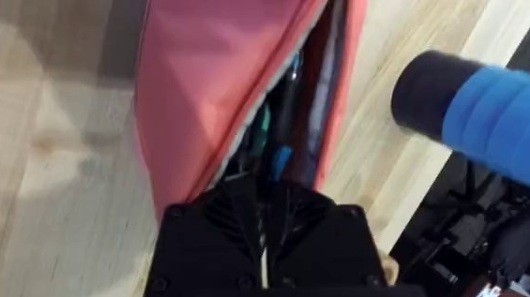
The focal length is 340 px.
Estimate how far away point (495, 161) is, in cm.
25.1
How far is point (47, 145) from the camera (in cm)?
20.2
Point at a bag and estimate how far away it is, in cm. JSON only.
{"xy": [222, 46], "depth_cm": 14.6}
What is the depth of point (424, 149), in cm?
37.8
